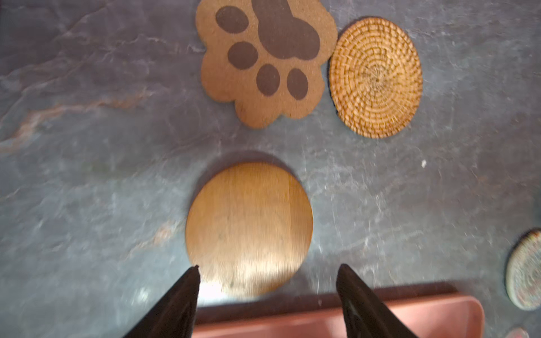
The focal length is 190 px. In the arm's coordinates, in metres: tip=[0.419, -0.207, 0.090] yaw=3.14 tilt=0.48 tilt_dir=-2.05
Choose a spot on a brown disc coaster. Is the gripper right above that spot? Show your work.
Brown disc coaster: at (248, 222)
Spot straight below the gripper: (247, 227)
Error right in the image ≈ 0.001 m
Error up in the image ≈ 0.004 m
Image right, in the arm's axes = (cos(yaw), sin(yaw)) = (cos(3.14), sin(3.14)) = (-1.000, 0.002)
Image up, in the arm's axes = (-sin(yaw), cos(yaw)) = (-0.002, -1.000)
Move = error right · image right + error up · image up = 0.001 · (-1.000, 0.002) + 0.004 · (-0.002, -1.000) = (-0.001, -0.004) m
Target = tip + move = (0.419, -0.207) + (-0.001, -0.004) = (0.418, -0.211) m
Distance to move = √((-0.001)² + (-0.004)²) = 0.004 m
Lined up (within 0.02 m)? 0.004 < 0.02, so yes
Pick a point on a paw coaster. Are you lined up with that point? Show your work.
Paw coaster: at (263, 96)
Spot straight below the gripper: (247, 227)
Error right in the image ≈ 0.014 m
Error up in the image ≈ 0.104 m
Image right, in the arm's axes = (cos(yaw), sin(yaw)) = (cos(3.14), sin(3.14)) = (-1.000, 0.002)
Image up, in the arm's axes = (-sin(yaw), cos(yaw)) = (-0.002, -1.000)
Move = error right · image right + error up · image up = 0.014 · (-1.000, 0.002) + 0.104 · (-0.002, -1.000) = (-0.014, -0.104) m
Target = tip + move = (0.419, -0.207) + (-0.014, -0.104) = (0.405, -0.311) m
Distance to move = √((-0.014)² + (-0.104)²) = 0.105 m
Lined up (within 0.02 m)? 0.105 ≥ 0.02, so no
